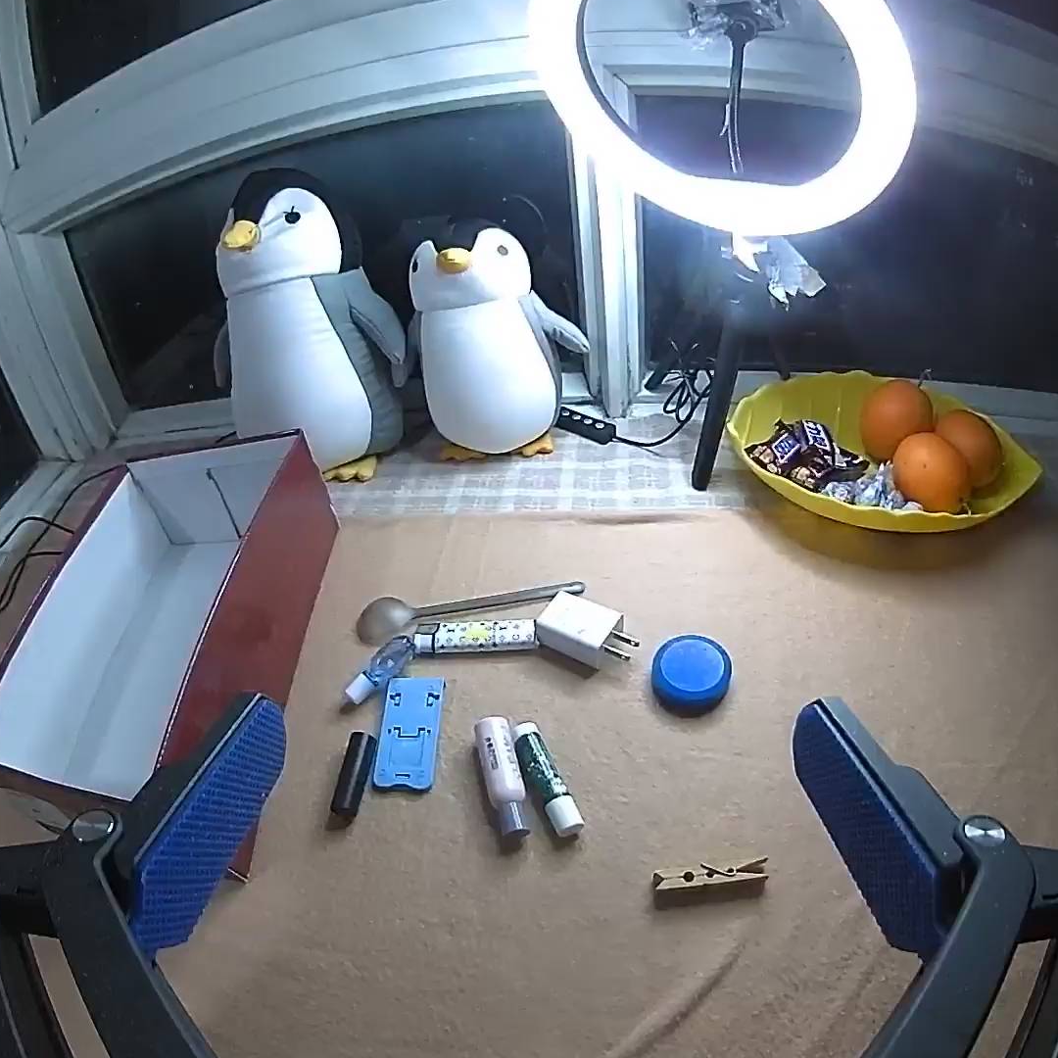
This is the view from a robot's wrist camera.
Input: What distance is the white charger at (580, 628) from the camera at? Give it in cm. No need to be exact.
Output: 38 cm
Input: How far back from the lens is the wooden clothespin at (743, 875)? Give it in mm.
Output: 262 mm
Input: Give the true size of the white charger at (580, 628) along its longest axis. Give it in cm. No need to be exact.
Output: 6 cm
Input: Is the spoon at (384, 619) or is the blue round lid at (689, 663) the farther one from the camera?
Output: the spoon
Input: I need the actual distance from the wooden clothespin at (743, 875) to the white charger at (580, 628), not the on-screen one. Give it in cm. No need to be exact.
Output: 18 cm
